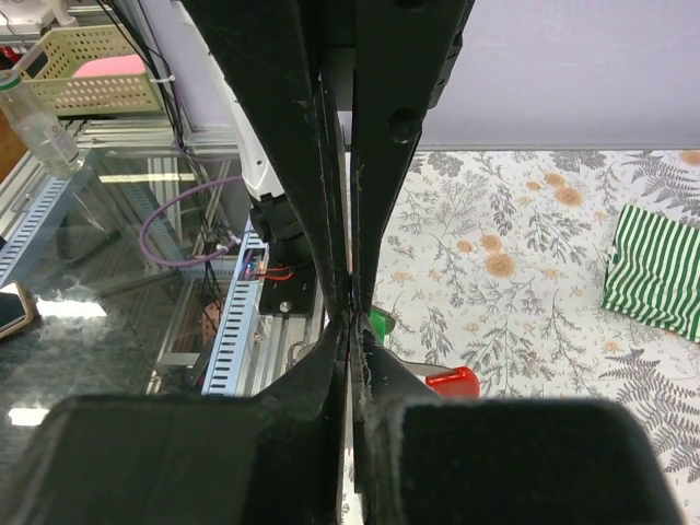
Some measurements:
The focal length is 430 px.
How far off is the spot at pixel (319, 306) from the spot at pixel (167, 220)?
(a) 299 millimetres
(b) 205 millimetres
(c) 435 millimetres
(d) 141 millimetres

a

I'm wondering how far the spot at pixel (92, 315) is from the spot at pixel (201, 236).
(a) 384 millimetres
(b) 85 millimetres
(c) 181 millimetres
(d) 817 millimetres

c

How far does the spot at pixel (167, 220) lie from the point of view of this shot?
(a) 202 millimetres
(b) 670 millimetres
(c) 368 millimetres

b

What's the z-distance of the spot at pixel (587, 42) from the camera?
(a) 1396 millimetres
(b) 945 millimetres
(c) 2062 millimetres
(d) 640 millimetres

d

